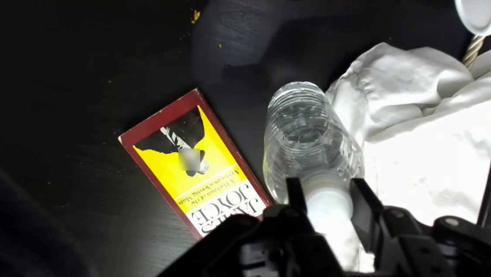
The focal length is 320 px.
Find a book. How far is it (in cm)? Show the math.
Location: (179, 146)
Edges: (161, 194), (234, 146)
Apparent size = √((234 - 161)² + (194 - 146)²) = 87 px
Real size ≈ 10.6 cm
Depth = focal length × real size / apparent size = 320 × 10.6 / 87 = 39.0 cm
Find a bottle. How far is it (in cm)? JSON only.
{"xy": [313, 154], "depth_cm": 18.8}
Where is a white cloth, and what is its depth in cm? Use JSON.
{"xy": [420, 113], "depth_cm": 33.4}
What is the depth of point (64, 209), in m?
0.40
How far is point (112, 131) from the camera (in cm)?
36.7
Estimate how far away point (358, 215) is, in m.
0.14
